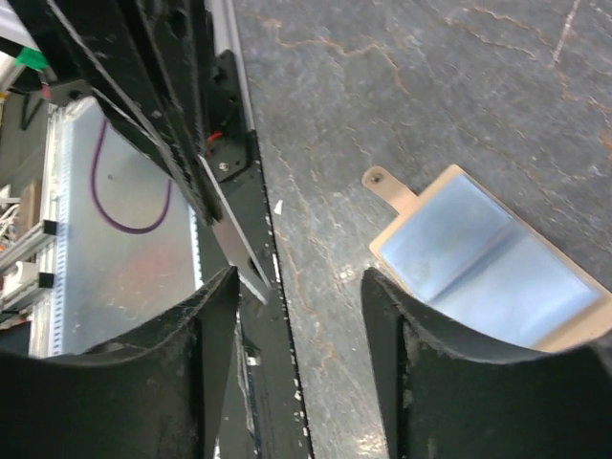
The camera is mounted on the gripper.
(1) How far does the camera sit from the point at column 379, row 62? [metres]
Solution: The depth is 0.387 metres.
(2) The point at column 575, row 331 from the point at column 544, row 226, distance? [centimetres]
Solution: Straight line: 7.5 centimetres.
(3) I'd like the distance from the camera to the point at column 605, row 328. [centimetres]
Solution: I'd estimate 24.1 centimetres.
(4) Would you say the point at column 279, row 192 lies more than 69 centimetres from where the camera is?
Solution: No
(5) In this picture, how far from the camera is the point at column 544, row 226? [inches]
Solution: Somewhere near 10.7 inches.
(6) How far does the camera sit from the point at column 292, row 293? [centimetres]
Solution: Its depth is about 38.7 centimetres.
